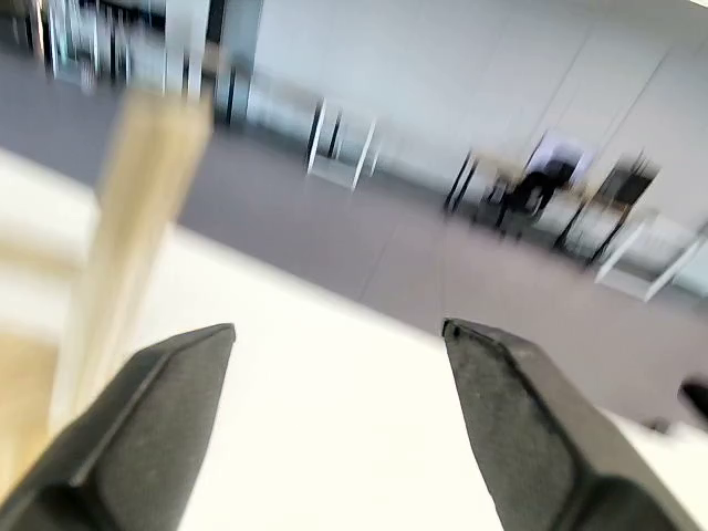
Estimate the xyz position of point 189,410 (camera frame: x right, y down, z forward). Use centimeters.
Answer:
(-3.6, 2.7, 7.4)

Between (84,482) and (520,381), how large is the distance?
2.88 inches

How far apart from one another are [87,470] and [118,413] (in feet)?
0.033

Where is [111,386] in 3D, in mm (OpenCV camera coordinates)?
(-45, 18, 63)

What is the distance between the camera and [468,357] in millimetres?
86

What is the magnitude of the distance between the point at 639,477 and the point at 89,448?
0.271 ft

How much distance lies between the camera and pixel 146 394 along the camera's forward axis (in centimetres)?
6.1

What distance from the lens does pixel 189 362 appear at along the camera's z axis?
0.075 metres

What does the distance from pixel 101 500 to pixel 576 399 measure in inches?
3.16

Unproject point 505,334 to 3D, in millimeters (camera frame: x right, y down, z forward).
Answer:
(35, 11, 78)

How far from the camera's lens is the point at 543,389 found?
0.062m

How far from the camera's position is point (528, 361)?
6.8 centimetres

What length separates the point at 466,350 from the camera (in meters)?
0.087

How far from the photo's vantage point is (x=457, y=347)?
93mm

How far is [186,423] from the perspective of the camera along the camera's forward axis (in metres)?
0.073

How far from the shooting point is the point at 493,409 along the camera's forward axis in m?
0.072
